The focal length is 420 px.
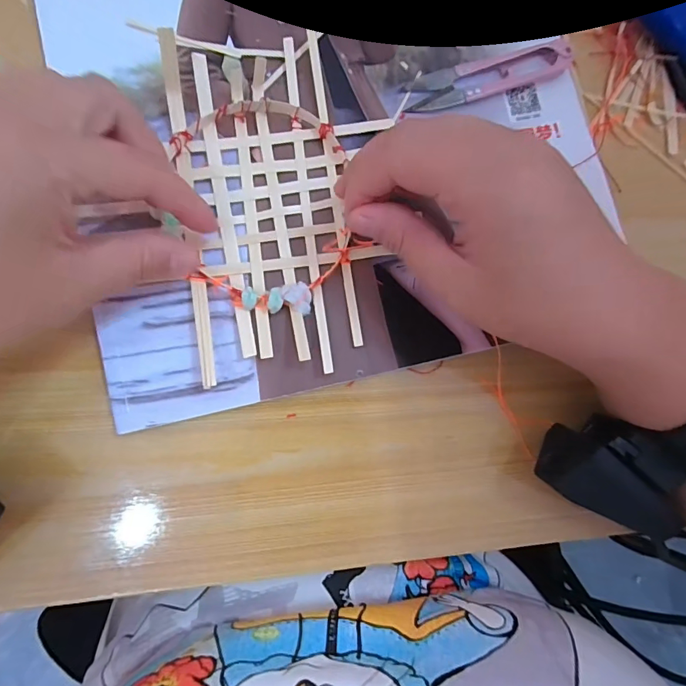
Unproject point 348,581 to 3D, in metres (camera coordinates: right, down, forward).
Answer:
(0.003, 0.130, 0.230)

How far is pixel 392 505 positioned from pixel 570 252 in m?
0.149

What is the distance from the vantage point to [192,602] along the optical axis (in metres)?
0.232

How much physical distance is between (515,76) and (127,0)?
8.54 inches

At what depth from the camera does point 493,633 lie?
182 millimetres

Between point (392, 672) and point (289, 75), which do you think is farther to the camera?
point (289, 75)

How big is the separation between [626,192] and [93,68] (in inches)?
12.12

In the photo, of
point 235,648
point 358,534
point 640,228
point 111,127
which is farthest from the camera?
point 640,228

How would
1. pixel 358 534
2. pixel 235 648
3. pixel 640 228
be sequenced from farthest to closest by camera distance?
pixel 640 228 > pixel 358 534 > pixel 235 648

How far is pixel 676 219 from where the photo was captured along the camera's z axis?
0.857 feet

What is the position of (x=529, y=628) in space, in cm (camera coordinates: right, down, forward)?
(8.1, 12.4, 18.4)

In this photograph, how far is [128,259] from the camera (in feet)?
0.558

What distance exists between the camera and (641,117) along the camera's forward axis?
0.261m

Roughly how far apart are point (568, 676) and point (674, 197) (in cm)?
26.6

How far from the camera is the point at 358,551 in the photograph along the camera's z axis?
0.219 meters

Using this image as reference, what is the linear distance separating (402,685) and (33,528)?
0.585 feet

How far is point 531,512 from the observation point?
232 mm

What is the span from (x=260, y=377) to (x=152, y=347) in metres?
0.054

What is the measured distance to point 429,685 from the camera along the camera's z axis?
0.162 m

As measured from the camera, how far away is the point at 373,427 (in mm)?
226

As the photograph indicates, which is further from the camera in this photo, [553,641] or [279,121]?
[279,121]

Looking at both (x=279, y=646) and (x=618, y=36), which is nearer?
(x=279, y=646)

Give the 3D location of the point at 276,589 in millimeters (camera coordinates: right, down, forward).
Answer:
(-36, 133, 229)
